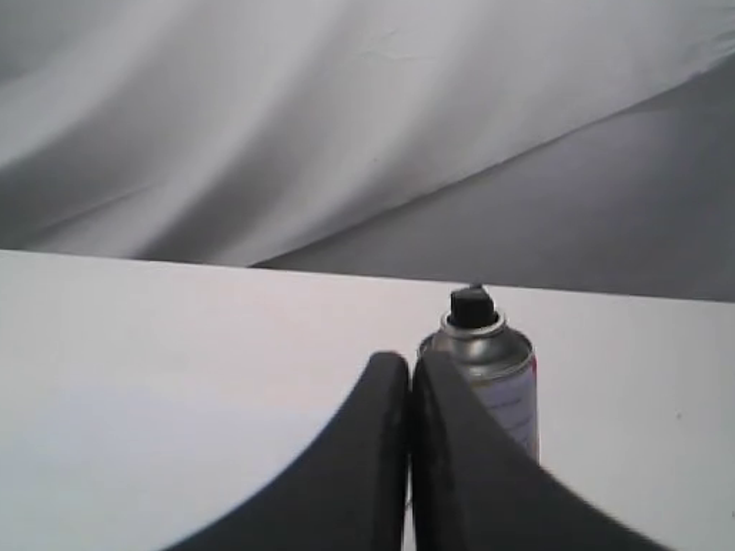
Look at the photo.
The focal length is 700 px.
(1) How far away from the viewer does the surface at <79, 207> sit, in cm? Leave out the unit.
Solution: 116.1
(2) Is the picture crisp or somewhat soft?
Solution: The picture is somewhat soft, with little fine detail.
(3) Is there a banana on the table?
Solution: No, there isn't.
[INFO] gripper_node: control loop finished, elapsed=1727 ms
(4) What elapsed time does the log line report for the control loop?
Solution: 1727 ms
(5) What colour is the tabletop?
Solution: The tabletop is white.
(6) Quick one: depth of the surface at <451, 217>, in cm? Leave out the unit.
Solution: 100.2
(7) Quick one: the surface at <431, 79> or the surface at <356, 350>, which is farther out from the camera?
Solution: surface at <431, 79>
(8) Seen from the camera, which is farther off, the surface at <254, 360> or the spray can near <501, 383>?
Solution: surface at <254, 360>
